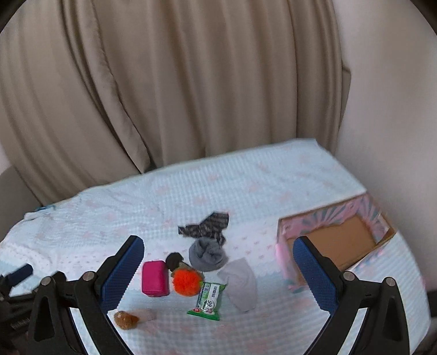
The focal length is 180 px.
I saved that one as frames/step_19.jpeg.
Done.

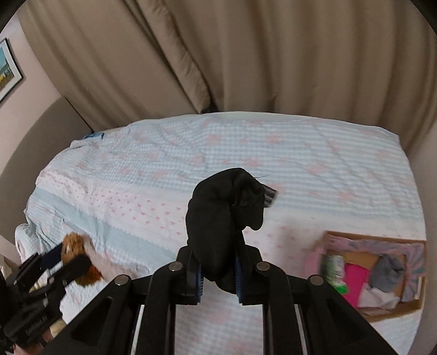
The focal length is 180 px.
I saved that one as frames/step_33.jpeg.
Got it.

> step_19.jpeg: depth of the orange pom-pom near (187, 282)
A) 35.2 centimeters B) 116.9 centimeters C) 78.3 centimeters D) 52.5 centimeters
A) 35.2 centimeters
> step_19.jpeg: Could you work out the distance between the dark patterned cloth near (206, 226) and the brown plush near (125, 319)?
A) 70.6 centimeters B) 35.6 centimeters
B) 35.6 centimeters
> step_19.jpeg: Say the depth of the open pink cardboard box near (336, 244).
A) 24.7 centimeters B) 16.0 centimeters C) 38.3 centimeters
C) 38.3 centimeters
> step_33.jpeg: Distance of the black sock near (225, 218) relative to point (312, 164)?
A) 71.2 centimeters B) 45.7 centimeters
B) 45.7 centimeters
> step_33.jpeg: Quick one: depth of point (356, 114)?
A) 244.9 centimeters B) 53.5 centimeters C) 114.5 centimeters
B) 53.5 centimeters
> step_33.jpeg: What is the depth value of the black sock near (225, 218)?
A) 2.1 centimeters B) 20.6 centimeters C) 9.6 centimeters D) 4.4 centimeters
C) 9.6 centimeters
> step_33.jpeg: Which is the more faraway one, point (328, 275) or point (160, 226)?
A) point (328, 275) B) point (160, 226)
B) point (160, 226)
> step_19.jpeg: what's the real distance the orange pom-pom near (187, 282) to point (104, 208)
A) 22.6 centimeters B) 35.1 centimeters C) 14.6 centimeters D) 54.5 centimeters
D) 54.5 centimeters
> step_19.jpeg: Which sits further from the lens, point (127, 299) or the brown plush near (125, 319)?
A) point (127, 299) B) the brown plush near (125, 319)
A) point (127, 299)
